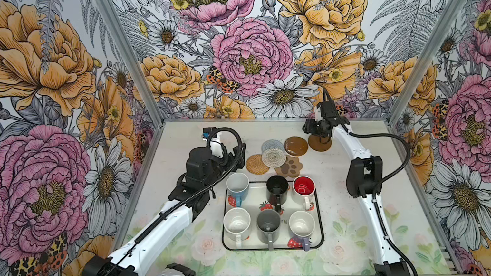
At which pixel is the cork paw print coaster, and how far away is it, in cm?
(292, 167), 106.0 cm
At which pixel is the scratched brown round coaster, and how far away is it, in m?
(295, 146), 1.146 m
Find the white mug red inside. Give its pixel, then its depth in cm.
(303, 187), 96.5 cm
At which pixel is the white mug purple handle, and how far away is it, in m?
(301, 224), 0.871 m
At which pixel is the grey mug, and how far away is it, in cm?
(268, 222), 87.3 cm
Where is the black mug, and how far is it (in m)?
(276, 186), 0.935 m
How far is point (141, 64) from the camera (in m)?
1.05
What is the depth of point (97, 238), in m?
0.82
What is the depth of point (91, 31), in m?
0.81
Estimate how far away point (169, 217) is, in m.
0.53
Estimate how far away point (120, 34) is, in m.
0.92
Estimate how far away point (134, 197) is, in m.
1.02
